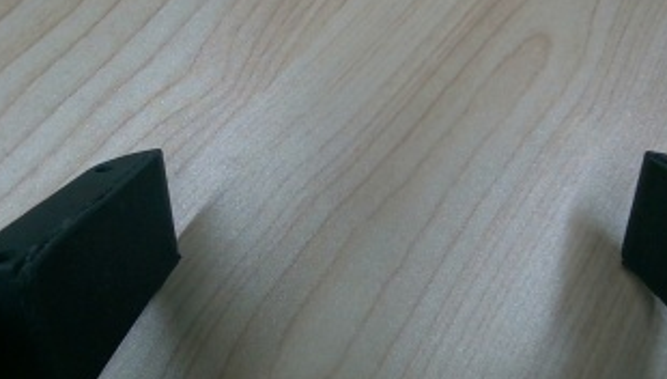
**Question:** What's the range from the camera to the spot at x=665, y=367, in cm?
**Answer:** About 8.6 cm.

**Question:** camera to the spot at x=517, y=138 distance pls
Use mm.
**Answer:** 105 mm from the camera.

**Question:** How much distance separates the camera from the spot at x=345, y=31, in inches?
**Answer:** The depth is 4.6 in.

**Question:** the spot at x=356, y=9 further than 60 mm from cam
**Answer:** Yep.

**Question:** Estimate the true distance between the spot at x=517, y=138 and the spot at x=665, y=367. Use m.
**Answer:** My estimate is 0.053 m.

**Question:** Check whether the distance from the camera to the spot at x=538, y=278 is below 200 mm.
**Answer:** Yep.

